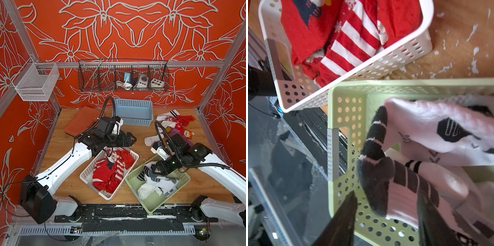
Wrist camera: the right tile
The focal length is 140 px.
**Question:** Sighting down the gripper, is the black-striped white sock near (377, 176) within 2 cm of that line? True or false?
**Answer:** true

